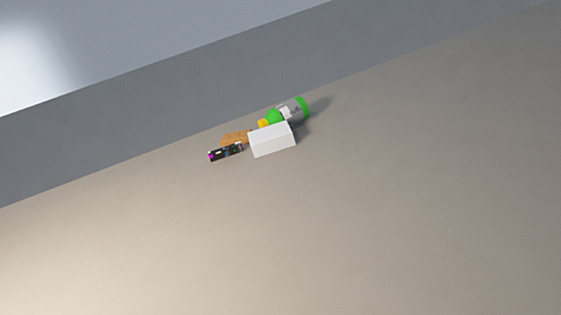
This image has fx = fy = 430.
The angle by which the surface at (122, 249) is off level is 0°.
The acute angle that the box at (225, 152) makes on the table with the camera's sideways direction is 12°.
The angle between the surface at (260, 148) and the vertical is 0°.
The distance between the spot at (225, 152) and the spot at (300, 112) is 17.9cm.
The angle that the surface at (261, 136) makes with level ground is 1°.
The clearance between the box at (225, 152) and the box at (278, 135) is 1.8cm.
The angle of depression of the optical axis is 28°.
